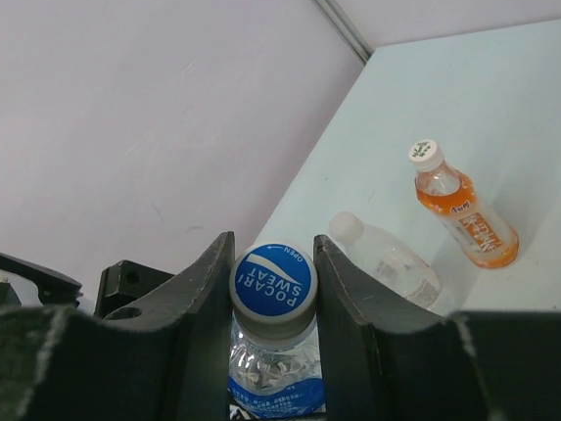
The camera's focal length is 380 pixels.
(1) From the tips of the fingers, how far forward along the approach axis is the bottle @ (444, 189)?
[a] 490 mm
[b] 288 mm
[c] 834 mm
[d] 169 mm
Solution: [d] 169 mm
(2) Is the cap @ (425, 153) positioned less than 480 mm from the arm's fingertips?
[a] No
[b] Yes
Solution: [b] Yes
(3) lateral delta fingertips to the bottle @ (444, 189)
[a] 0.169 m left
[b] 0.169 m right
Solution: [b] 0.169 m right
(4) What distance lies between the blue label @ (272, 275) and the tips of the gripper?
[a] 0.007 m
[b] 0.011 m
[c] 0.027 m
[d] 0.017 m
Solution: [c] 0.027 m
